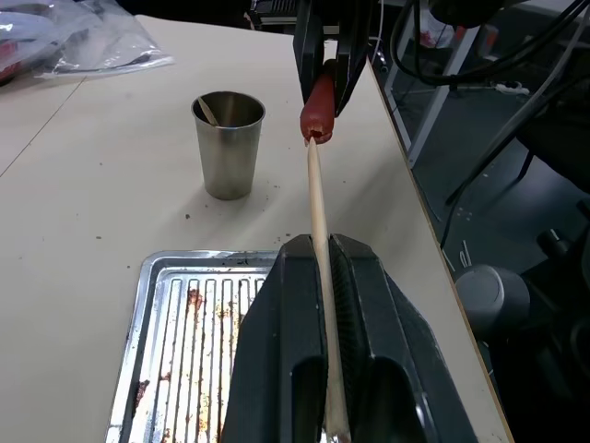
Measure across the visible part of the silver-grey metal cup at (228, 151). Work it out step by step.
Physical size ≈ 9.3 cm
Edge pixels: (228, 91), (228, 199)
Size in the image = 199 − 91 = 108 px
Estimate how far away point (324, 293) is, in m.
0.08
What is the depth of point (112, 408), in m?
0.20
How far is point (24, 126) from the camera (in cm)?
38.7
